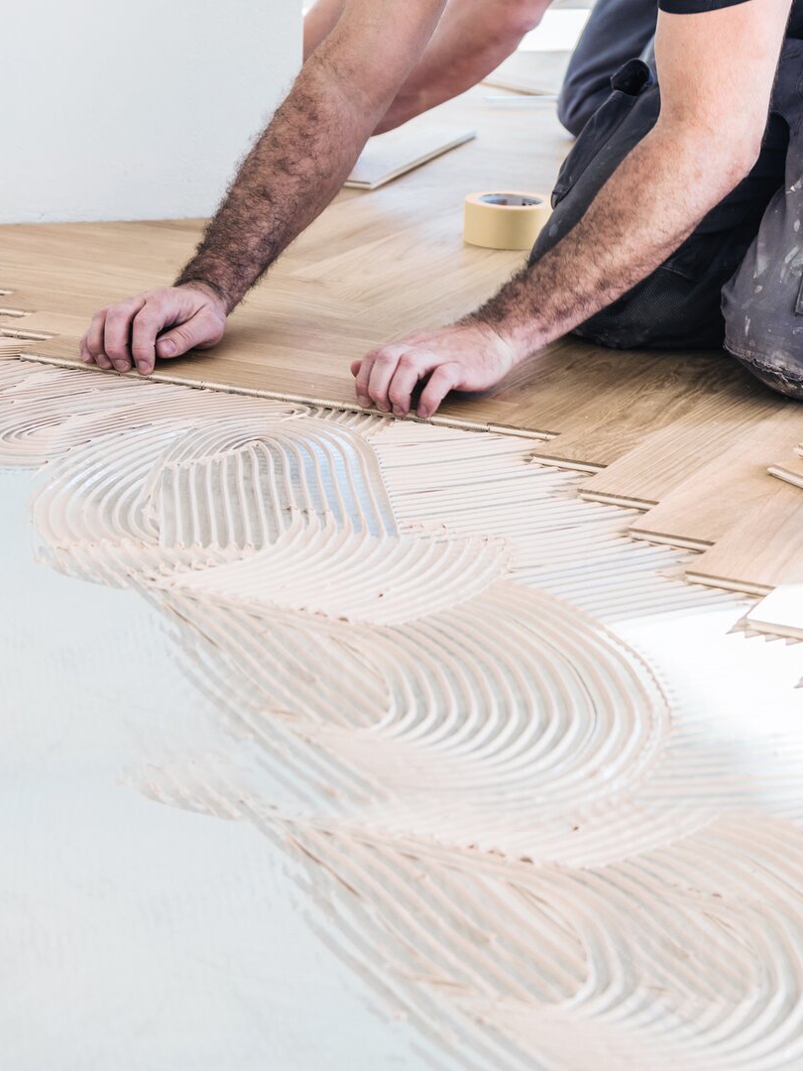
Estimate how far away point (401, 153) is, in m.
3.37
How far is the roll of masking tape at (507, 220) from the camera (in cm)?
278.3
